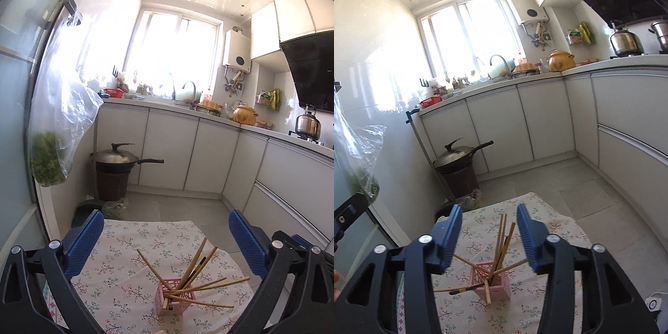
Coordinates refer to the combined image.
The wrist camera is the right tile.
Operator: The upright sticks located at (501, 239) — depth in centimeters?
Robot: 31.9cm
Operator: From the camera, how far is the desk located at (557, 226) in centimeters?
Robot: 48.4cm
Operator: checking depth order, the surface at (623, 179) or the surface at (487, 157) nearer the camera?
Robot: the surface at (623, 179)
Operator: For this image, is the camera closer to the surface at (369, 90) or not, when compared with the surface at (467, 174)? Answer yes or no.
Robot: yes
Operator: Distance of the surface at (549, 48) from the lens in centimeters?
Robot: 137.0cm
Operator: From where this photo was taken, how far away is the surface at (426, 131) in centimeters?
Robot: 119.6cm
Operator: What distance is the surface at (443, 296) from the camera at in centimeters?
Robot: 32.0cm
